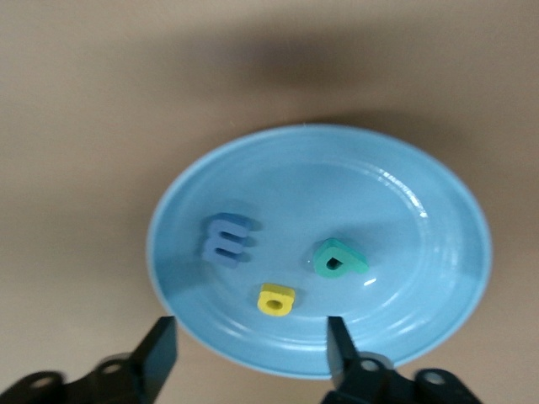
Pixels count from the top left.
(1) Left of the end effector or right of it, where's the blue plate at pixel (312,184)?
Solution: right
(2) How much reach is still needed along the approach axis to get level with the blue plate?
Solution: 0.024 meters
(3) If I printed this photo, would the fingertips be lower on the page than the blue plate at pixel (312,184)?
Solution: yes
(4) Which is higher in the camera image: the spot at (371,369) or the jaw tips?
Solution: the jaw tips
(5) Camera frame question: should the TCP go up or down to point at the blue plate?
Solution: up
